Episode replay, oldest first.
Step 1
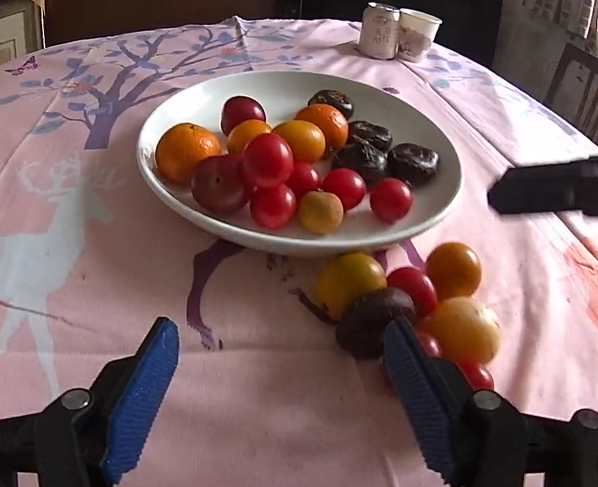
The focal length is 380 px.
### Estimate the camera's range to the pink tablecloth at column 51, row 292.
19.3 cm

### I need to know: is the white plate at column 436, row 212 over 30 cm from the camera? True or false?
false

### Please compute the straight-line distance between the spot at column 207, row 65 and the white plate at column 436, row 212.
39.3 cm

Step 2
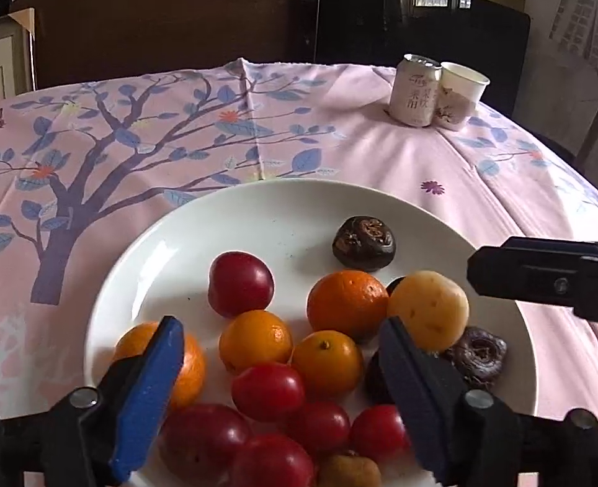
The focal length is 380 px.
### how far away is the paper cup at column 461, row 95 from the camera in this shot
46.5 cm

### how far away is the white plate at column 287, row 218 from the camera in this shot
28.5 cm

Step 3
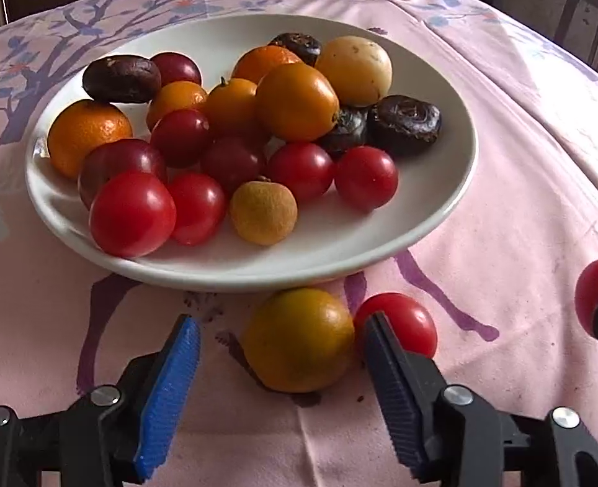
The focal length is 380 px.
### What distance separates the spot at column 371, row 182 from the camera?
16.7 cm

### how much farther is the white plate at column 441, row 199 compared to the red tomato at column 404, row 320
2.7 cm

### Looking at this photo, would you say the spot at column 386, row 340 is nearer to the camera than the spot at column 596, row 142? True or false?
true

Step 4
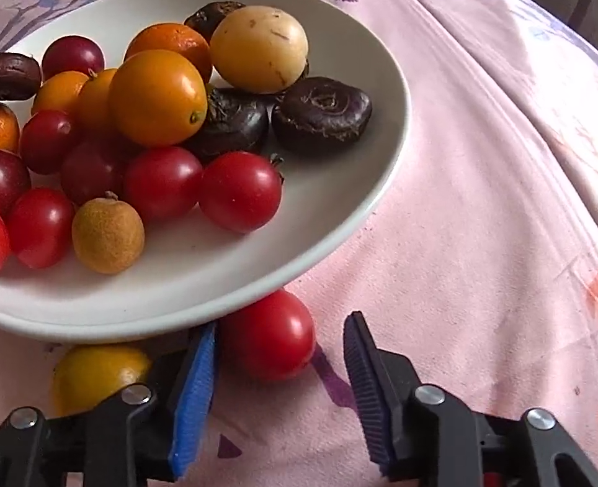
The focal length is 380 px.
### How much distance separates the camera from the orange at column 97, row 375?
8.9 cm

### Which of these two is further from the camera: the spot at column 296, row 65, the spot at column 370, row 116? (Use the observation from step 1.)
the spot at column 296, row 65

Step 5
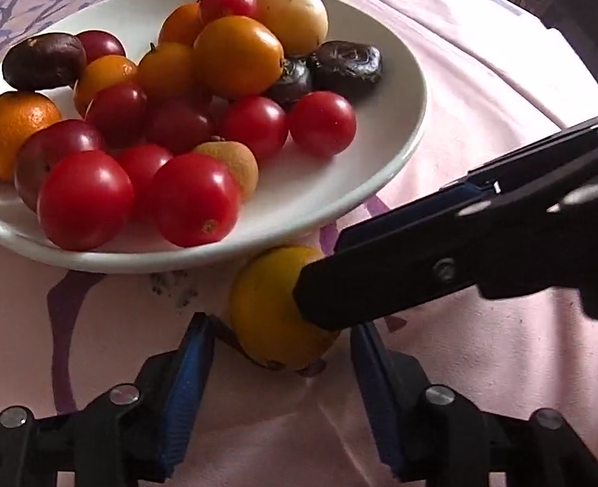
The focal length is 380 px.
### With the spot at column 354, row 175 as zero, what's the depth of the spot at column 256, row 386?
-3.4 cm

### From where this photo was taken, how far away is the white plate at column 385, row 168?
13.2 cm

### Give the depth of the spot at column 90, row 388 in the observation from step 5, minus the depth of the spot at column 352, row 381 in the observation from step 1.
-7.4 cm

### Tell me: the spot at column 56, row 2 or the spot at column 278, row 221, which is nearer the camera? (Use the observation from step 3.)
the spot at column 278, row 221

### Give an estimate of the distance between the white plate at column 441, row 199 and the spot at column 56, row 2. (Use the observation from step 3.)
123.2 cm

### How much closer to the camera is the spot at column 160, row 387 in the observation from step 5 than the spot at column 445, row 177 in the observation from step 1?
19.8 cm

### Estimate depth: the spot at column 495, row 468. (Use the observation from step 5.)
6.6 cm

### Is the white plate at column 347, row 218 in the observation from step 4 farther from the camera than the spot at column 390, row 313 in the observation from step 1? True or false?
false

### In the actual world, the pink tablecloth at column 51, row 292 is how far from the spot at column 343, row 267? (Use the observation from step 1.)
17.2 cm

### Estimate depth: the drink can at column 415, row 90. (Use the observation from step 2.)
46.0 cm

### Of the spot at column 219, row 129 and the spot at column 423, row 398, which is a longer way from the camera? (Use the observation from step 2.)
the spot at column 219, row 129

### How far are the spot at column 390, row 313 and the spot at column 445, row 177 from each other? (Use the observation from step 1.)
15.3 cm

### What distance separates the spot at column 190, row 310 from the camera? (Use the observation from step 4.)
10.0 cm

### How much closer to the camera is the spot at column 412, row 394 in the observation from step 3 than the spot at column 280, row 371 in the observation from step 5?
4.1 cm

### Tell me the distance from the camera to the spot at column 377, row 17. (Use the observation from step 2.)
105.2 cm

